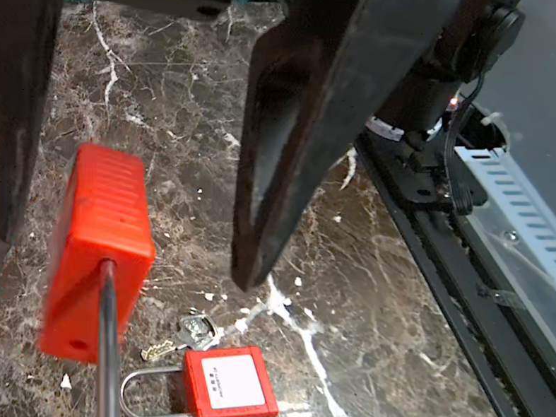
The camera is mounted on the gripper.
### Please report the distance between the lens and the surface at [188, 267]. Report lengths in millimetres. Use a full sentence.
The picture puts the surface at [188, 267] at a depth of 343 millimetres.

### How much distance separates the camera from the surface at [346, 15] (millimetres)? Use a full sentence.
Along the camera's viewing axis, the surface at [346, 15] is 113 millimetres out.

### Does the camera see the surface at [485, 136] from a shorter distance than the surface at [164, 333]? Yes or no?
No.

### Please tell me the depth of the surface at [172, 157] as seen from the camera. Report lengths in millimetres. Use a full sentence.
The surface at [172, 157] has a depth from the camera of 412 millimetres.

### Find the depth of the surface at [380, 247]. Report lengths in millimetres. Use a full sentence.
Looking through the camera, the surface at [380, 247] is about 410 millimetres away.

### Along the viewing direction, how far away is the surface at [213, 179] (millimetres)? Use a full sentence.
The camera sees the surface at [213, 179] at a depth of 408 millimetres.

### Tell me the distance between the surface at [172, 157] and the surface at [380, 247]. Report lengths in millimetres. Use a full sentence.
As the crow flies, the surface at [172, 157] to the surface at [380, 247] is 175 millimetres.

